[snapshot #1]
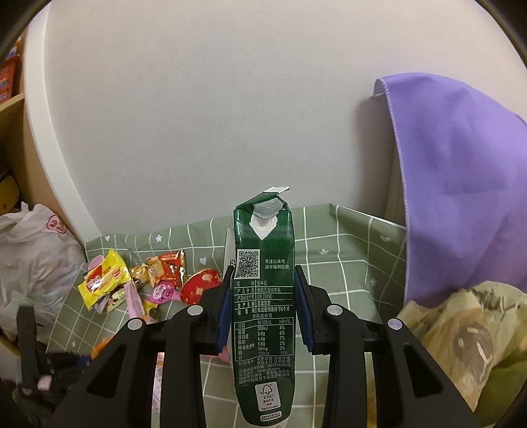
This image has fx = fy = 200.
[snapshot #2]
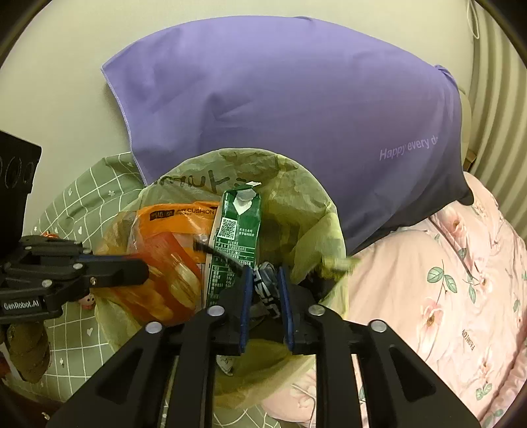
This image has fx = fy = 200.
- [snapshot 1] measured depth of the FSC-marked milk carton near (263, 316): 0.10 meters
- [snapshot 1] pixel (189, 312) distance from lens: 0.08 meters
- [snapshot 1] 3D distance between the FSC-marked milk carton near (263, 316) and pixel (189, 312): 0.04 meters
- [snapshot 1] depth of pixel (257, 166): 0.26 meters
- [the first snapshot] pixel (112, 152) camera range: 0.27 meters
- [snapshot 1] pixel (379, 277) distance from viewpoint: 0.25 meters
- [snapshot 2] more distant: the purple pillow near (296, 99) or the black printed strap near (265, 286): the purple pillow
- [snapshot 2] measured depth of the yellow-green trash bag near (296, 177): 0.16 meters
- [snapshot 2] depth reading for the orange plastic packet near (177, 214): 0.19 meters
